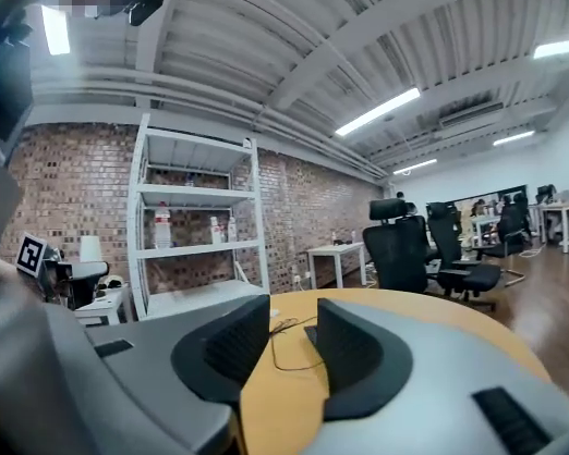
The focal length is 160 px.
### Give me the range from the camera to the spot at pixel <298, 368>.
About 29.4 cm.

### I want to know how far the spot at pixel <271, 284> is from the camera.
Maybe 207.8 cm.

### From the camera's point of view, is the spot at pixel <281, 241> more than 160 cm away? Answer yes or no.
Yes

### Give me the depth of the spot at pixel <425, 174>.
307.1 cm from the camera.

